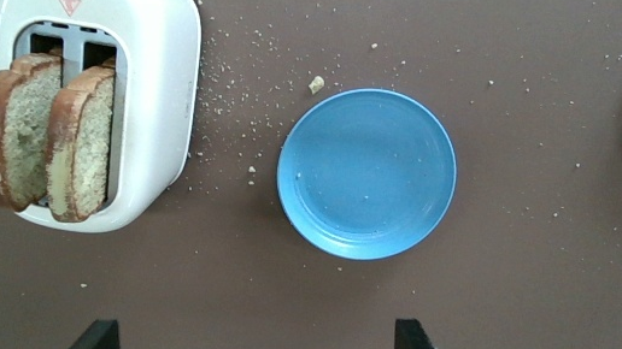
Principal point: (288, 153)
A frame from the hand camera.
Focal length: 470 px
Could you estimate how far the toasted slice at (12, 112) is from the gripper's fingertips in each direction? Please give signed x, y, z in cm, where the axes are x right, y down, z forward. -17.3, -8.9, 14.4
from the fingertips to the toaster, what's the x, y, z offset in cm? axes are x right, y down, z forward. -13.4, -17.1, 18.0
